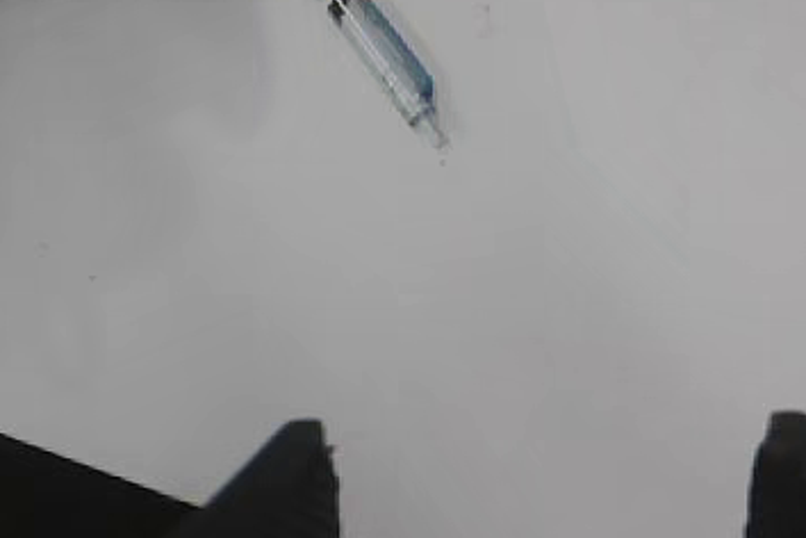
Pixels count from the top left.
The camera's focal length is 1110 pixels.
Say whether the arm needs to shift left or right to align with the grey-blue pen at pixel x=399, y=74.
left

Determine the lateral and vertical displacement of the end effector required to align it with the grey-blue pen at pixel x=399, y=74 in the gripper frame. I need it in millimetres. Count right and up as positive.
[-42, -40]

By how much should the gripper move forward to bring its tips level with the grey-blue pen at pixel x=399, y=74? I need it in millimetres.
266

